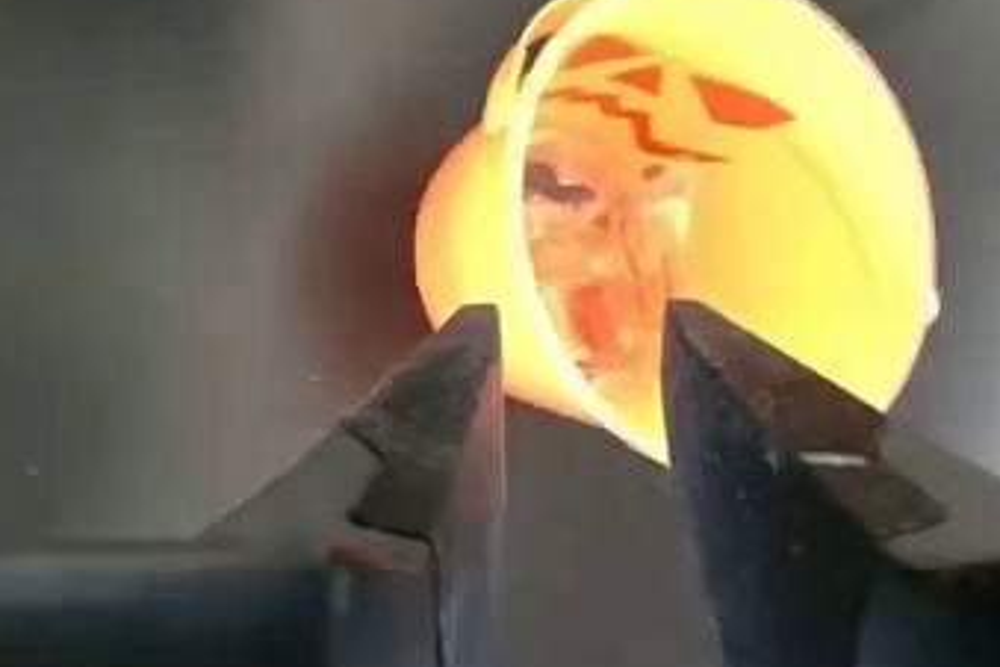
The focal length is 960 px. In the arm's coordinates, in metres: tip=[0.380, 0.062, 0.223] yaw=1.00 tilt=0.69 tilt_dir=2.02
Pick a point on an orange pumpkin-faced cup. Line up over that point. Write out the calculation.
Orange pumpkin-faced cup: pixel (685, 160)
Going straight down, the gripper lands at: (240, 390)
Gap right in the picture ≈ 0.149 m
Gap up in the picture ≈ 0.083 m
Picture right, in the arm's axes = (cos(yaw), sin(yaw)) = (cos(1.00), sin(1.00)) = (0.540, 0.841)
Picture up, in the arm's axes = (-sin(yaw), cos(yaw)) = (-0.841, 0.540)
Move = gap right × picture right + gap up × picture up = 0.149 × (0.540, 0.841) + 0.083 × (-0.841, 0.540) = (0.011, 0.170) m
Target = tip + move = (0.380, 0.062) + (0.011, 0.170) = (0.391, 0.232) m
Length of the move = √(0.011² + 0.170²) = 0.170 m
Lined up to begin with (within 0.02 m)? 0.170 ≥ 0.02, so no
